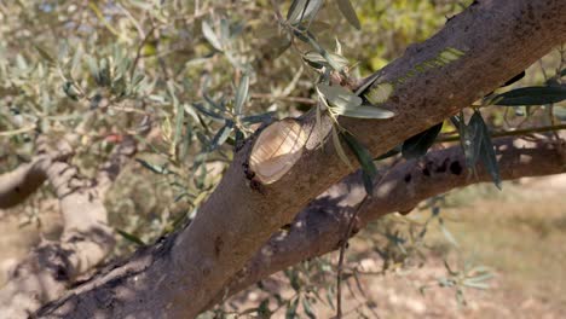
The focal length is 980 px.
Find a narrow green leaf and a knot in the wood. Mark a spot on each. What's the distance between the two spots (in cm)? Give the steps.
Narrow green leaf: at (489, 155), depth ~ 75.6 cm
Knot in the wood: at (277, 150), depth ~ 74.0 cm
Offset in the image plane ~ 16.3 cm
Depth offset = 75.6 - 74.0 = 1.6 cm
Straight-line distance = sqrt(offset in the image plane**2 + depth offset**2) = sqrt(16.3**2 + 1.6**2) = 16.4 cm
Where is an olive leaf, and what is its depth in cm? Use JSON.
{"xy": [420, 143], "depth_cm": 74.7}
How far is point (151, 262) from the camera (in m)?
0.921
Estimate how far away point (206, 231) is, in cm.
85.4
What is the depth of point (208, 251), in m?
0.869
